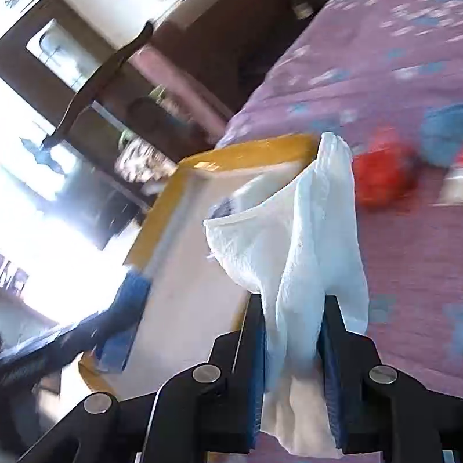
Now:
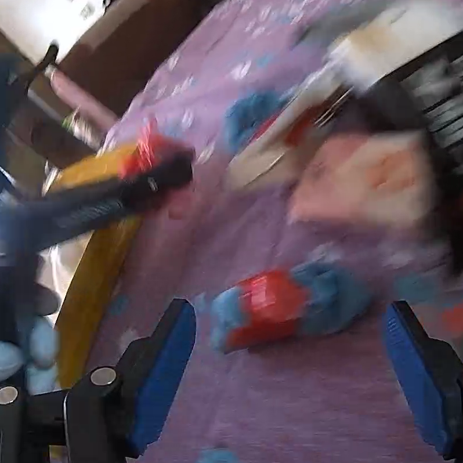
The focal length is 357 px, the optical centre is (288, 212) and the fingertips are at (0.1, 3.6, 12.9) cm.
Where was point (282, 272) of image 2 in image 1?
out of view
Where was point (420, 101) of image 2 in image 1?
out of view
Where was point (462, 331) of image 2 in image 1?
out of view
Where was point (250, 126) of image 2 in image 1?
[454, 138]
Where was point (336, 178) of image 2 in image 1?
out of view
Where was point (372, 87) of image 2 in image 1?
out of view
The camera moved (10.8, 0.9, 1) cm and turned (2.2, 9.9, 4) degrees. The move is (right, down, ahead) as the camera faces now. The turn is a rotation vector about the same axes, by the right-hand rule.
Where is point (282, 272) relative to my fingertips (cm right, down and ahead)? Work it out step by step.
Same point in image 1: out of view, so can't triangulate
Estimated depth: about 16.2 cm
Right of the camera = (x - centre x) * depth / focal length = (282 - 288) * 16.2 / 357 = -0.3 cm
Down from the camera = (y - centre y) * depth / focal length = (272 - 212) * 16.2 / 357 = 2.7 cm
Offset = (right, down, depth) - fingertips = (-0.3, 2.7, 16.2) - (0.1, 3.6, 12.9) = (-0.4, -0.9, 3.3) cm
Would the fingertips close on that exact spot? no
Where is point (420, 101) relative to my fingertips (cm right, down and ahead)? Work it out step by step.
Same point in image 1: out of view, so can't triangulate
Estimated depth: about 12.2 cm
Right of the camera: about 5.0 cm
Down from the camera: about -4.1 cm
Offset = (right, down, depth) - fingertips = (5.0, -4.1, 12.2) - (0.1, 3.6, 12.9) = (4.9, -7.7, -0.7) cm
Would the fingertips close on that exact spot? no
